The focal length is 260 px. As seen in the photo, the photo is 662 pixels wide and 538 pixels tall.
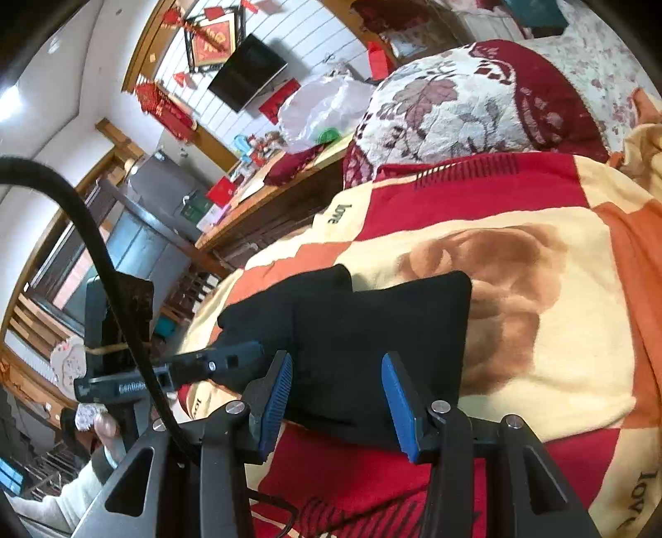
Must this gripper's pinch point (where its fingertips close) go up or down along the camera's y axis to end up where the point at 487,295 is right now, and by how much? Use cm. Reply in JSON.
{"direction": "up", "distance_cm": 3.5}

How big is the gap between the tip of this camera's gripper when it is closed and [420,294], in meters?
0.086

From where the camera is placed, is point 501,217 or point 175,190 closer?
point 501,217

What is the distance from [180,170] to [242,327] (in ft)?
9.753

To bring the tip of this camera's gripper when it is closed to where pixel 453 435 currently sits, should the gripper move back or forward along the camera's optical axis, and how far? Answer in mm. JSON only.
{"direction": "back", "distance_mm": 68}

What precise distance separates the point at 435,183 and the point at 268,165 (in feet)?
4.571

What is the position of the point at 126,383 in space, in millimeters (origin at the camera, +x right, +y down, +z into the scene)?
(-133, 58, 115)

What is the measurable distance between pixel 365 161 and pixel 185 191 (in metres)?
2.805

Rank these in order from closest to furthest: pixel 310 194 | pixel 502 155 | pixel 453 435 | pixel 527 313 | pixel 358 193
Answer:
pixel 453 435, pixel 527 313, pixel 502 155, pixel 358 193, pixel 310 194

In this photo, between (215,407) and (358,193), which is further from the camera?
(358,193)

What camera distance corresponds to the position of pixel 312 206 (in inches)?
35.36

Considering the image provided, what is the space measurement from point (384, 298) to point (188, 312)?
91.1 centimetres

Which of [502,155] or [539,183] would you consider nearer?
[539,183]

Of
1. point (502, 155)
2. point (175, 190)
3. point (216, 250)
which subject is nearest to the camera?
point (502, 155)

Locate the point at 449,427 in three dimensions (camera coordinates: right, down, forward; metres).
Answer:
(0.036, 0.042, 0.065)

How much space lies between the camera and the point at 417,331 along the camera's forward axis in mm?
167

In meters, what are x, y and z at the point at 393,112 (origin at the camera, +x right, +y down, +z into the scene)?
(0.113, -0.340, 0.383)

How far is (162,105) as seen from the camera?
5.471 ft

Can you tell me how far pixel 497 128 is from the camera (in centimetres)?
26.5

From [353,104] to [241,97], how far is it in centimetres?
172.5

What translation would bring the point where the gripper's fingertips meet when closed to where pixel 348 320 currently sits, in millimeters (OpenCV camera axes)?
(11, -15, 75)

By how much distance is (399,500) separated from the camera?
134mm

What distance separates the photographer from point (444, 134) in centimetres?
32.5

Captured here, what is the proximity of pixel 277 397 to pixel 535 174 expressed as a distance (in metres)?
0.352

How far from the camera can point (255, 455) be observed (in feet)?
0.200

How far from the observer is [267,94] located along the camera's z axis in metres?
1.644

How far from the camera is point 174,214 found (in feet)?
7.581
